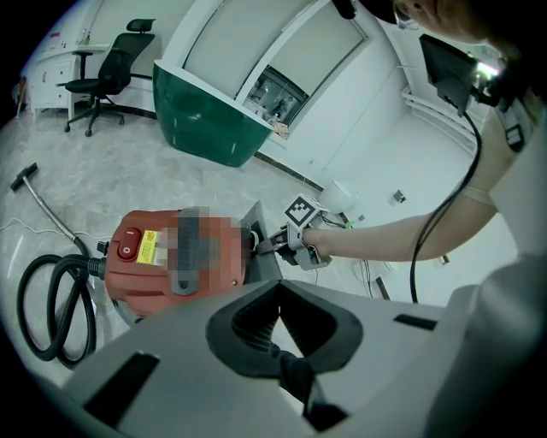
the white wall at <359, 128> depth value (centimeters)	166.5
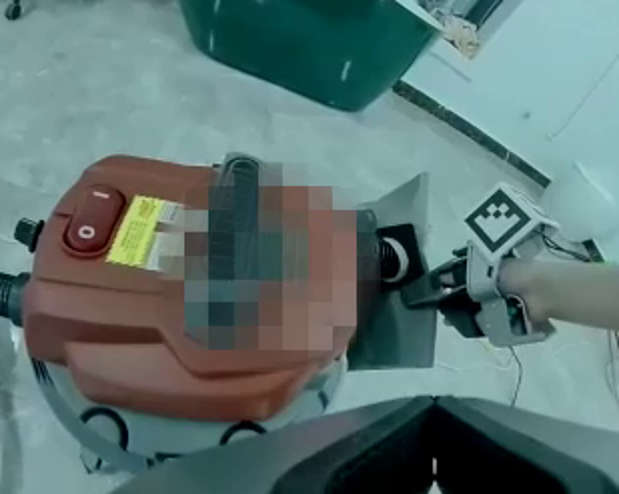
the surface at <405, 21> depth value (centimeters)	90.4
